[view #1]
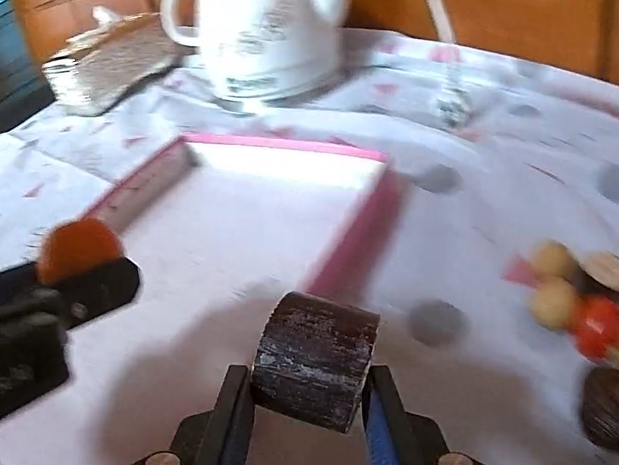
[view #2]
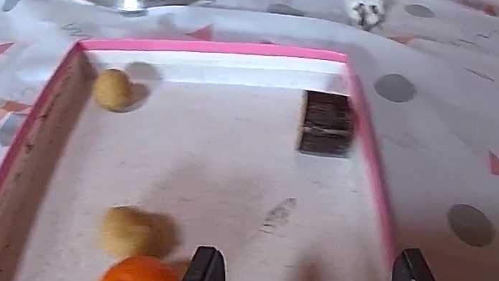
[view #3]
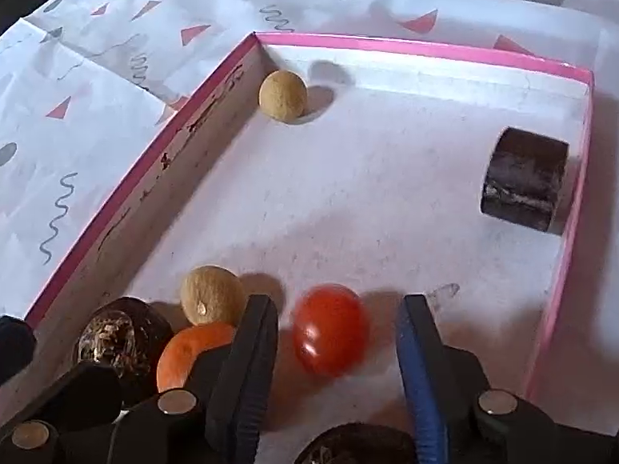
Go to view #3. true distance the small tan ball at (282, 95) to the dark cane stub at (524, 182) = 0.13 metres.
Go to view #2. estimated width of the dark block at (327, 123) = 0.03 metres.
